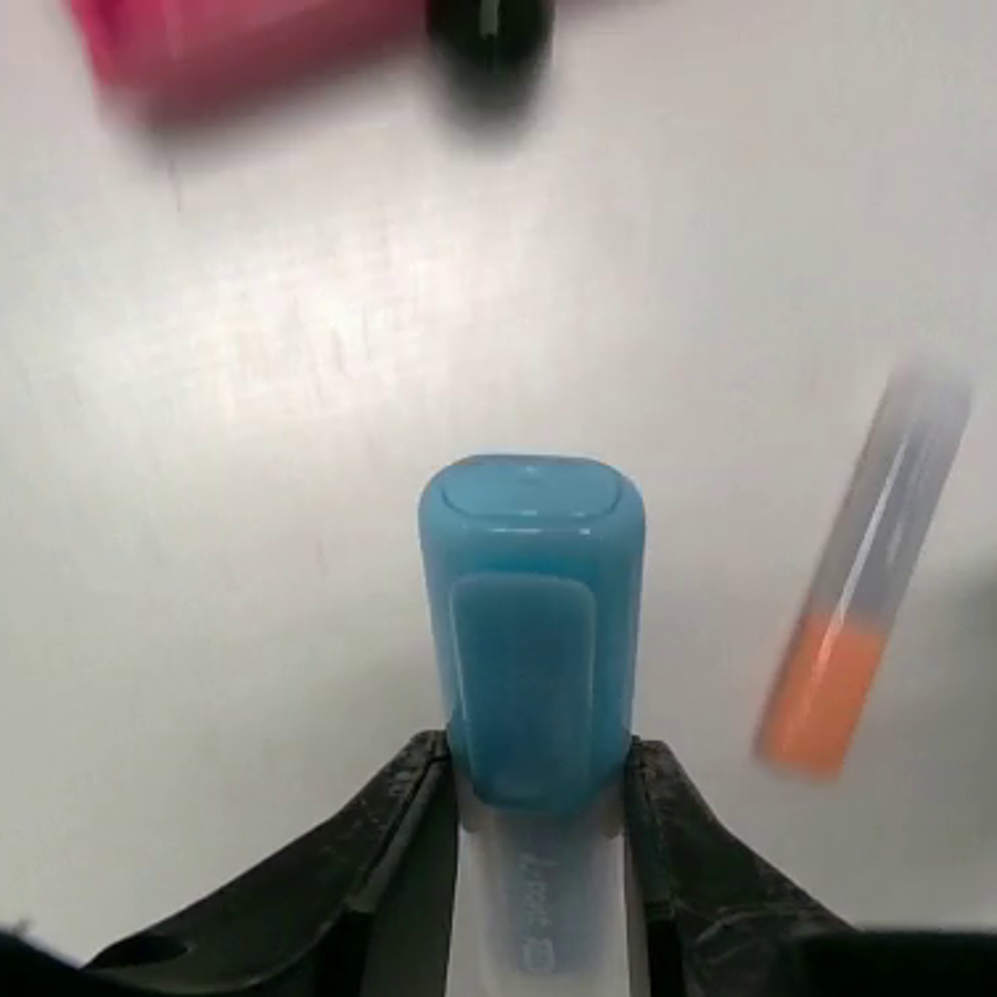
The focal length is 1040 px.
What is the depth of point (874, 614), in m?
0.30
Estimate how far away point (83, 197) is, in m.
0.26
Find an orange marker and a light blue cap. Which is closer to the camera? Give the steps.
Orange marker: pixel (815, 707), depth ≈ 29.6 cm
Light blue cap: pixel (532, 540), depth ≈ 11.2 cm
Depths: 11.2 < 29.6
Answer: light blue cap
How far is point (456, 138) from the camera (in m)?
0.27
